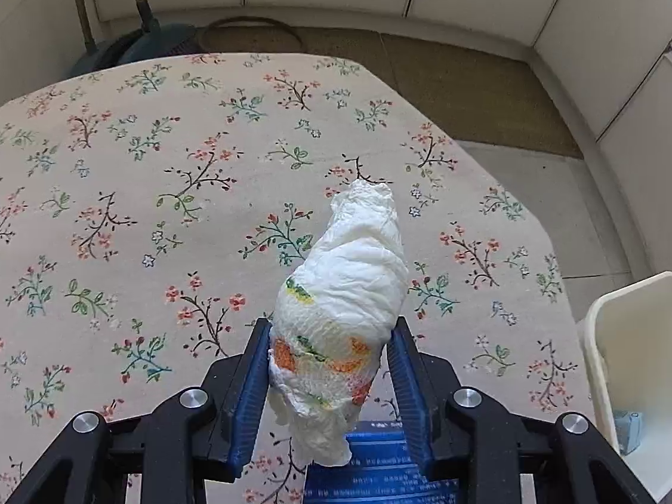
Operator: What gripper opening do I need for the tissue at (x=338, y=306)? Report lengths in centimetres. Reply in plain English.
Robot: To grasp the tissue at (x=338, y=306), the gripper must open about 3.4 cm.
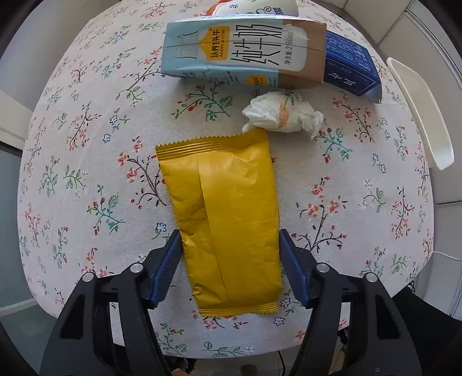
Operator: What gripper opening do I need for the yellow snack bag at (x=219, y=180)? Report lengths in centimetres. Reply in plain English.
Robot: To grasp the yellow snack bag at (x=219, y=180), the gripper must open about 6.3 cm.
